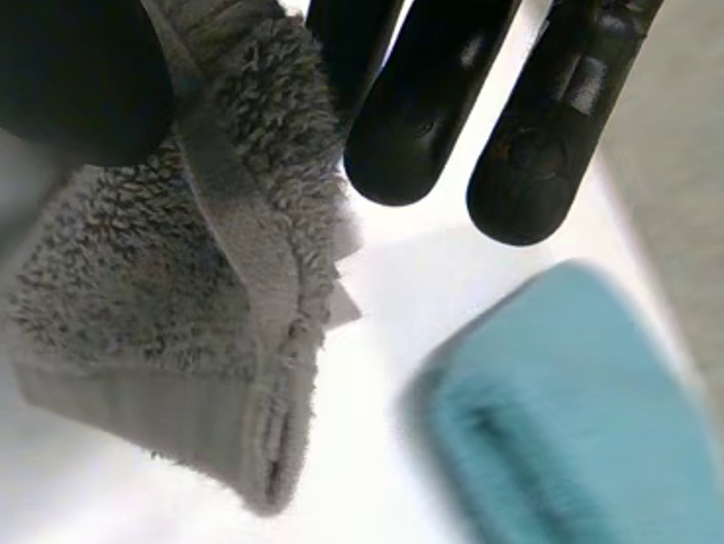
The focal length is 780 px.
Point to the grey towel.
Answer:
(193, 285)

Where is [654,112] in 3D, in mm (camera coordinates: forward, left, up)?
(678, -247, 137)

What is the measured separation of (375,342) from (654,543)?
0.168 metres

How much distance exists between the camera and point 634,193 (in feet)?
2.325

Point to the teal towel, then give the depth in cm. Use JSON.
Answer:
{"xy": [583, 486], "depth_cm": 36.3}

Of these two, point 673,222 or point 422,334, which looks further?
point 673,222

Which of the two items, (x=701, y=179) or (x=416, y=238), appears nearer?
(x=416, y=238)

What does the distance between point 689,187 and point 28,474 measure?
59.1 centimetres

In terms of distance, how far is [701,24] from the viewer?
25.06 inches

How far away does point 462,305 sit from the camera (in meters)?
0.473

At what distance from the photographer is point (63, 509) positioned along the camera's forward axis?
0.879 ft

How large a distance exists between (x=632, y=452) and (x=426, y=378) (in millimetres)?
109

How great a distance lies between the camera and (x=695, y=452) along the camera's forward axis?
0.477m

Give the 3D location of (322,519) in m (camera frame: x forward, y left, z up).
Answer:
(0.349, 0.018, -0.109)

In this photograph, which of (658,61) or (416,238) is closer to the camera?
(416,238)

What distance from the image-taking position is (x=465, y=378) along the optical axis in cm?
36.6

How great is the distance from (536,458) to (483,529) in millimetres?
91

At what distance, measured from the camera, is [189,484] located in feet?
1.005

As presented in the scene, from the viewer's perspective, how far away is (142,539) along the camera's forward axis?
11.25 inches
